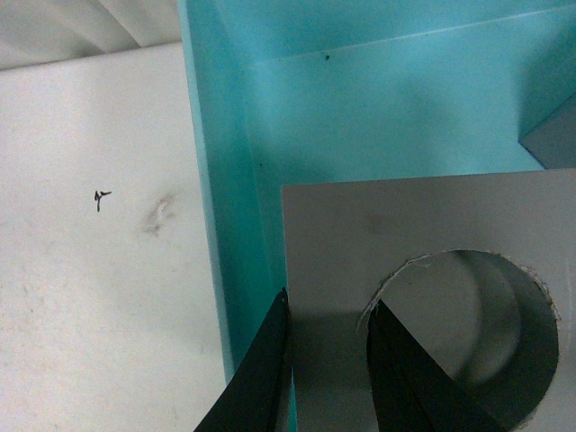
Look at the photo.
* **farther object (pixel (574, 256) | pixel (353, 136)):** pixel (353, 136)
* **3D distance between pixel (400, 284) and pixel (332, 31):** 20cm
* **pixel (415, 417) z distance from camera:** 7cm
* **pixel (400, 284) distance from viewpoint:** 10cm
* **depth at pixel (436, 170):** 24cm
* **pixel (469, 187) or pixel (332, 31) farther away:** pixel (332, 31)
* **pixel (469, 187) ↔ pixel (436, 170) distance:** 16cm
